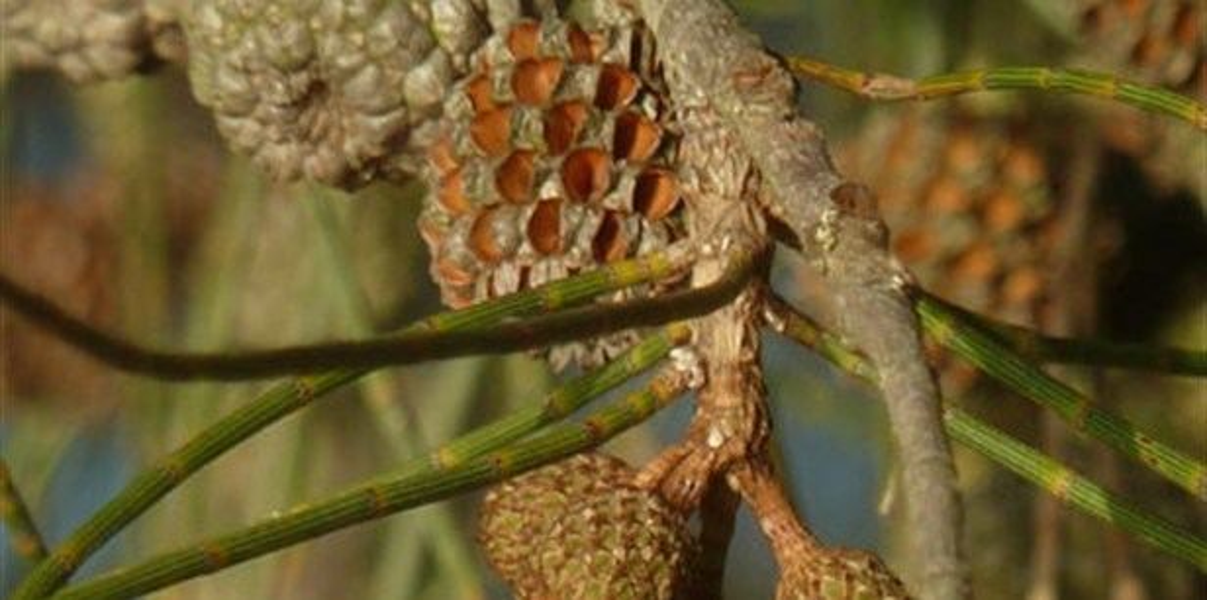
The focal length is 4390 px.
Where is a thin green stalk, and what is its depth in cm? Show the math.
Position in the image: (1004, 81)
Endpoints: (788, 65), (1204, 108)
Size in pixels = √((1204 − 788)² + (108 − 65)²) = 418 px
Actual size ≈ 2.6 cm
Distance from the camera = focal length × actual size / size in pixels = 4390 × 2.6 / 418 = 27.3 cm
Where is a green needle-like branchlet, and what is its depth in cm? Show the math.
Position in the image: (1074, 487)
Endpoints: (943, 416), (1206, 559)
Size in pixels = √((1206 − 943)² + (559 − 416)²) = 299 px
Actual size ≈ 1.8 cm
Distance from the camera = focal length × actual size / size in pixels = 4390 × 1.8 / 299 = 26.4 cm
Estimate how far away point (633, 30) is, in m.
0.29
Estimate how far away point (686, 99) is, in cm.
27.7
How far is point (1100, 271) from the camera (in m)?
0.39
